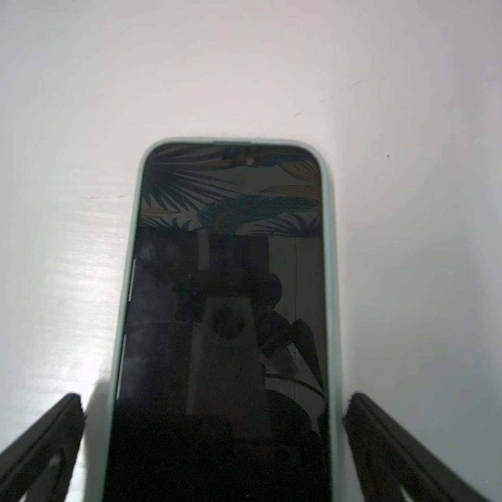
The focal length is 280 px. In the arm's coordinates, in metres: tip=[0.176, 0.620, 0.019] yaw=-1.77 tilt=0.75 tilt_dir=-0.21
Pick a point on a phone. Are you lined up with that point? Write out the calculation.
Phone: at (224, 375)
Where the gripper would land if lowered vertically: (214, 407)
Error right in the image: about 0.002 m
Error up in the image: about 0.010 m
Image right, in the arm's axes = (cos(yaw), sin(yaw)) = (cos(-1.77), sin(-1.77)) = (-0.198, -0.980)
Image up, in the arm's axes = (-sin(yaw), cos(yaw)) = (0.980, -0.198)
Move = error right * image right + error up * image up = 0.002 * (-0.198, -0.980) + 0.010 * (0.980, -0.198) = (0.009, -0.004) m
New position = tip + move = (0.176, 0.620) + (0.009, -0.004) = (0.185, 0.616) m
Distance to move = sqrt(0.009^2 + (-0.004)^2) = 0.010 m
Lined up (within 0.02 m)? 0.010 < 0.02, so yes
